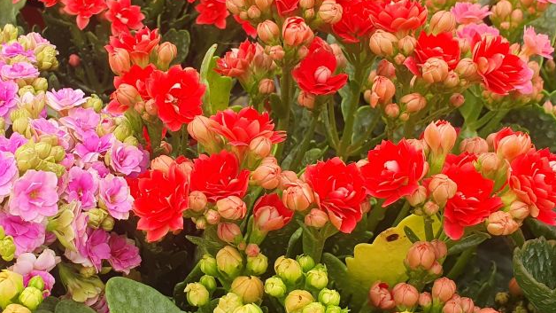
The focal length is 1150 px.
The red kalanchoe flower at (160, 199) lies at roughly 416 mm from the camera.
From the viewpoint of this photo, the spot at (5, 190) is 434 mm away.
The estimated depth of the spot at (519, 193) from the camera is 403 mm.
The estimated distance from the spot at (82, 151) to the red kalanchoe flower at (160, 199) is 72 mm.
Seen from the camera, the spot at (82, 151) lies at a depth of 478 mm.
